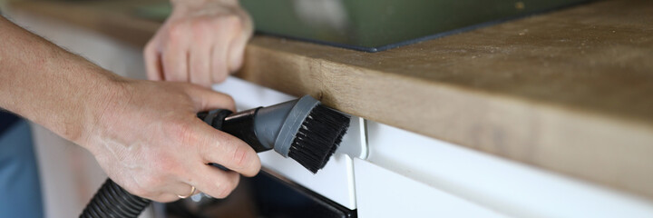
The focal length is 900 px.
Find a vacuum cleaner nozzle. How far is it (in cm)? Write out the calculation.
Location: (287, 130)
Opposite edges: (198, 115), (341, 135)
Size in pixels = √((341 - 198)² + (135 - 115)²) = 144 px
True size ≈ 11.5 cm
Depth = focal length · true size / size in pixels = 900 · 11.5 / 144 = 71.9 cm
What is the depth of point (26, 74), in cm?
75.5
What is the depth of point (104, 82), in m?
0.768
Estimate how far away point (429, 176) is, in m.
0.695
